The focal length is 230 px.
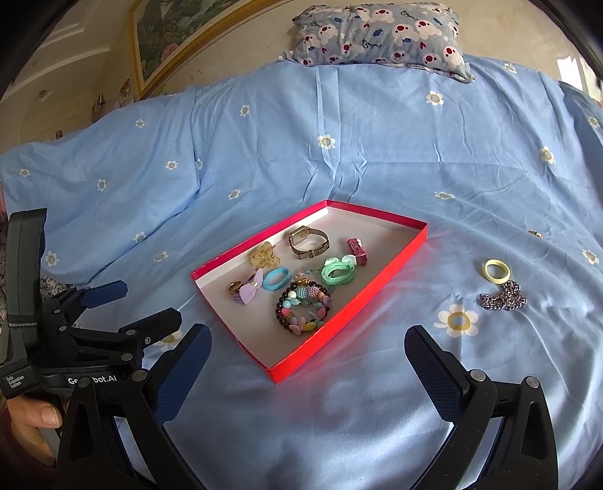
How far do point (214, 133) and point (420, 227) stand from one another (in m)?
0.778

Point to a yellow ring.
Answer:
(496, 270)

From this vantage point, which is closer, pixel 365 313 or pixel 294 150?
pixel 365 313

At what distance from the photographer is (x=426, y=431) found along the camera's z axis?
0.349ft

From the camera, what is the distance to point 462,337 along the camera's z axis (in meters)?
0.169

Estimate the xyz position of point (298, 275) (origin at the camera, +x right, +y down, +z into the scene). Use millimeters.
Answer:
(-11, 22, 300)

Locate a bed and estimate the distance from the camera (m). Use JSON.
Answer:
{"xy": [377, 151], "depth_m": 0.514}

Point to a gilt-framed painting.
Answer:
(169, 41)

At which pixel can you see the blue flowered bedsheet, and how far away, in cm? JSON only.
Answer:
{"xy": [338, 414], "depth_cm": 13.6}

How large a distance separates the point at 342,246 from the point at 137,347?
0.294 metres

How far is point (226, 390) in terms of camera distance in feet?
0.570

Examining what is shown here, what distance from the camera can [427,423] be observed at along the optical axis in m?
0.111

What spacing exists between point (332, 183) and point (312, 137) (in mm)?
142

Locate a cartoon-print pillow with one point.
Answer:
(380, 33)

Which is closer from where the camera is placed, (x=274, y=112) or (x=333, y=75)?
(x=333, y=75)

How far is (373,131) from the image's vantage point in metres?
0.512

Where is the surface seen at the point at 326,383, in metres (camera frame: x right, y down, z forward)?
(0.016, 0.099, 0.165)

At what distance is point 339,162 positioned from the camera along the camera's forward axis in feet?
1.794

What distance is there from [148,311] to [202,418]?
0.687 ft

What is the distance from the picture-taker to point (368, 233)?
0.357m

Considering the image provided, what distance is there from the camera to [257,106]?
23.94 inches

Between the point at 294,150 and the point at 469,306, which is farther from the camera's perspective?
the point at 294,150

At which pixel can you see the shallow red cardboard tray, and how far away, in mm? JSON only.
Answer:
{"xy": [298, 356], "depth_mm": 179}
